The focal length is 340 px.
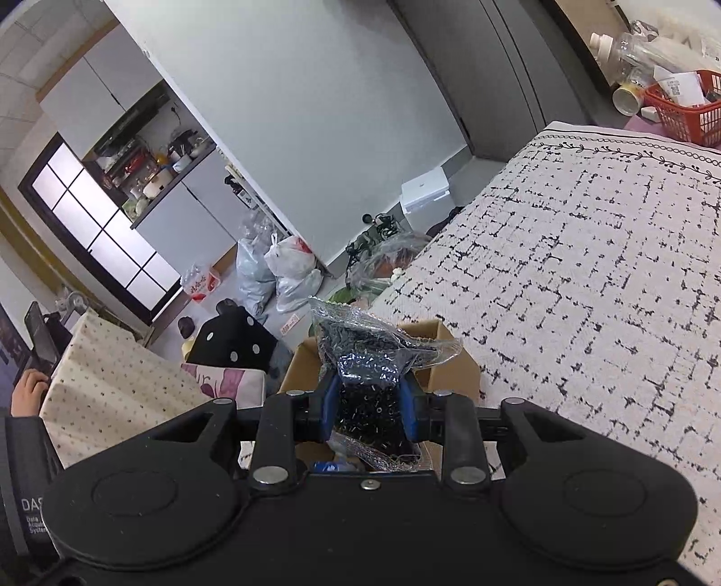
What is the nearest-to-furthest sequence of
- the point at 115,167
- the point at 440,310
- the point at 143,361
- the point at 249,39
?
1. the point at 440,310
2. the point at 143,361
3. the point at 249,39
4. the point at 115,167

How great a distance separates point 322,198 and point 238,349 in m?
0.658

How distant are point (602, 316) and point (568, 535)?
28.3 centimetres

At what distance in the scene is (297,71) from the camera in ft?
3.363

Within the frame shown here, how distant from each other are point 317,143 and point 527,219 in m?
1.021

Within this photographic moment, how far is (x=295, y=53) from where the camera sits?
987 mm

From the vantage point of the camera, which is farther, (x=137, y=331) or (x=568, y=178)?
(x=137, y=331)

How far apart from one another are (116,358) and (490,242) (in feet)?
2.363

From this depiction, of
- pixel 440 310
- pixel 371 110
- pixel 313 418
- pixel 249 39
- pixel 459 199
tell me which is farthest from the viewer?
pixel 459 199

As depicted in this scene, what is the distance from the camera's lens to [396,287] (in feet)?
1.413

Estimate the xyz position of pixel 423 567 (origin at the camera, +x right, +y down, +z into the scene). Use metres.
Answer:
(0.007, 0.038, 0.035)

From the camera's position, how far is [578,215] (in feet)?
1.087

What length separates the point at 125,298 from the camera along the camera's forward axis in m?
2.407

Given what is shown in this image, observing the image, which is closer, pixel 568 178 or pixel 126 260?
pixel 568 178

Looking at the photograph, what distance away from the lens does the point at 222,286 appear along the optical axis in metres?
2.125

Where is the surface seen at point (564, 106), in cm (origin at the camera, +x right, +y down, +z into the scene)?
(66.2, -64.8, 86.7)

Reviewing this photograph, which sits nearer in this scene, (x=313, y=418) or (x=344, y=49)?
(x=313, y=418)

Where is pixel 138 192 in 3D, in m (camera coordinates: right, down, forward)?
(-1.738, -0.782, 2.002)

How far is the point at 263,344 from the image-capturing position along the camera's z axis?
125.2 cm

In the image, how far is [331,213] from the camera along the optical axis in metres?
1.324

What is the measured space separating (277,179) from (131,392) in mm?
911

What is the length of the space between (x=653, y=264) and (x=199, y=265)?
2449 mm

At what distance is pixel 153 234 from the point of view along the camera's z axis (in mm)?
2001
